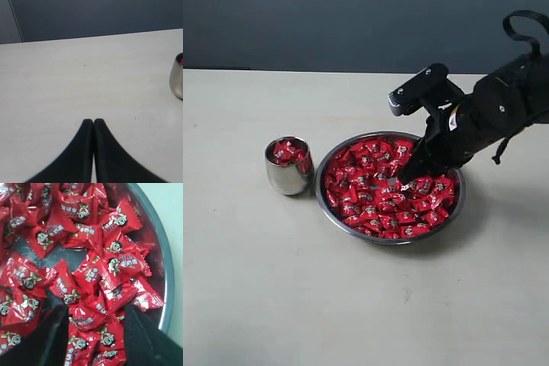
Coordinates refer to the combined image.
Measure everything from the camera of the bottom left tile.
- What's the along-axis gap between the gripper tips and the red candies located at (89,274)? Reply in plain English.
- The axial distance from the jaws to the red candies located at (89,274) is 74mm.
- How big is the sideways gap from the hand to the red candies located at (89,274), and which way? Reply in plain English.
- With respect to the gripper tips, the lateral displacement of the red candies located at (89,274) is 6mm to the left.
